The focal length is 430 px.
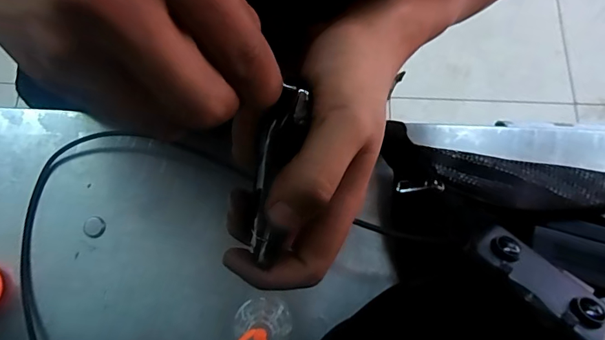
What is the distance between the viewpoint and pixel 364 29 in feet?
0.652

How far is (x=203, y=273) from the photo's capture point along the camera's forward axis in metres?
0.408

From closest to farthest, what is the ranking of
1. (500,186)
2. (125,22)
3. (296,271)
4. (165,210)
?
1. (125,22)
2. (296,271)
3. (500,186)
4. (165,210)

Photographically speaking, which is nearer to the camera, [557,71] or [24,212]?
[24,212]

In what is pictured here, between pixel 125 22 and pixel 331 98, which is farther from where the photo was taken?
pixel 331 98

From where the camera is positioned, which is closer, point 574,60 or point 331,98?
point 331,98

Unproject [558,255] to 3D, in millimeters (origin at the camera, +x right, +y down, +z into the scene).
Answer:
(197, 65, 353)

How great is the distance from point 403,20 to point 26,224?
0.392 metres

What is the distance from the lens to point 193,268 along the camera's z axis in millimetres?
409

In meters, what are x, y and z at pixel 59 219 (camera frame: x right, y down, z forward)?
(-0.237, 0.048, 0.413)

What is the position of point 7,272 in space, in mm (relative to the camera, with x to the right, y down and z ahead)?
(-275, 95, 395)

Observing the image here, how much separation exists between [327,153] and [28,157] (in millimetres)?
380

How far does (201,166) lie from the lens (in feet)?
1.410

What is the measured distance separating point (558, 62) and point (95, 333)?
162.0 centimetres

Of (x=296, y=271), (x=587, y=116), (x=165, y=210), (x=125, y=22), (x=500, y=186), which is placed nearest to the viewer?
(x=125, y=22)

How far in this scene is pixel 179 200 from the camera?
423 millimetres

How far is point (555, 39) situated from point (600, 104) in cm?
26.7

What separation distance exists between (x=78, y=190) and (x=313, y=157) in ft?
1.113

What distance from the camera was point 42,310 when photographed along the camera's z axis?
39.1 cm

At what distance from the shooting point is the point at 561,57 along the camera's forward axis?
1.505m

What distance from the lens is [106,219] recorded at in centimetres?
41.6

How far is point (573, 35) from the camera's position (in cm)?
150.3

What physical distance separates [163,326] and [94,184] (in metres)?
0.154
